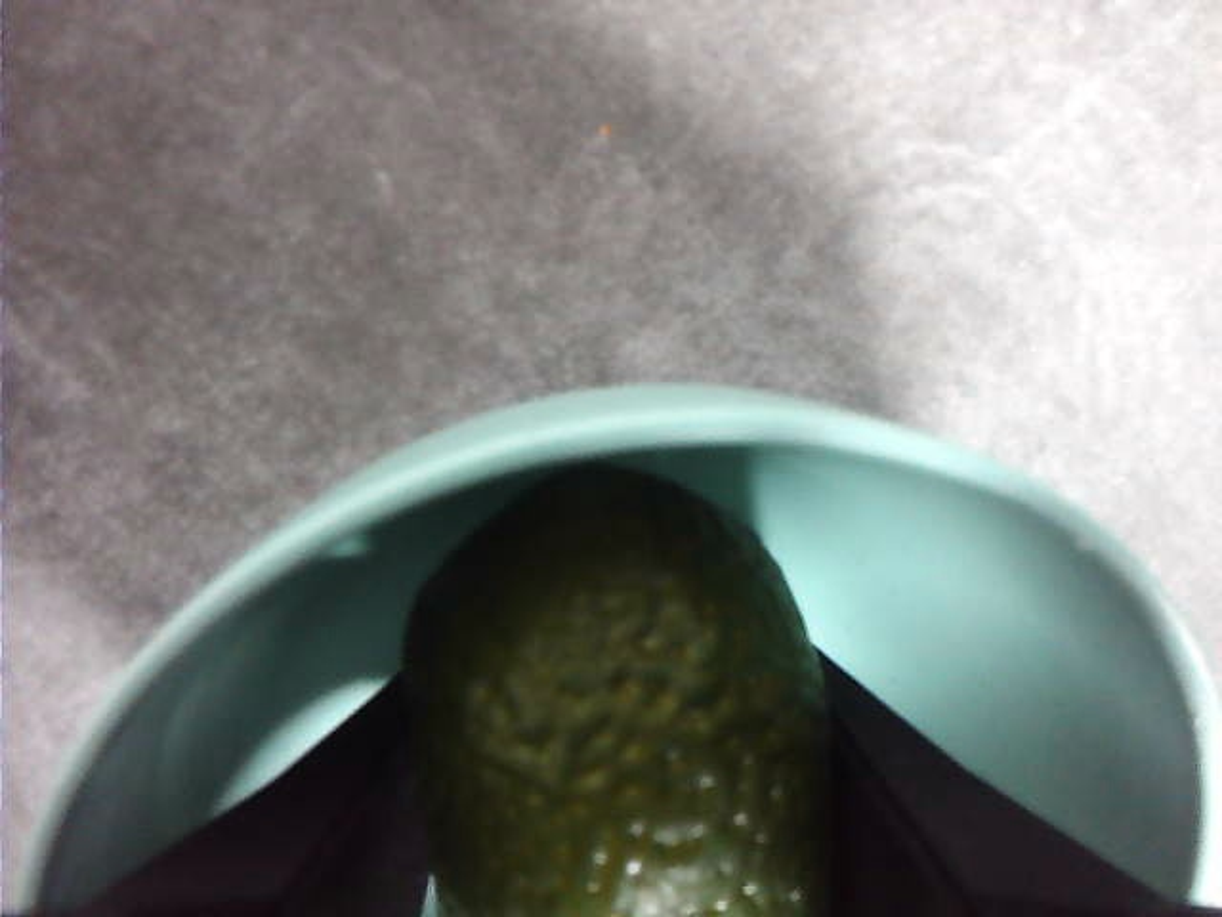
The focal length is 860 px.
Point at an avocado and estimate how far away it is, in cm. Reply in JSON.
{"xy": [621, 709], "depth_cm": 7.5}
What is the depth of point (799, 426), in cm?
12.7
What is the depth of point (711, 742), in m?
0.075
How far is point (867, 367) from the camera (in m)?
0.131
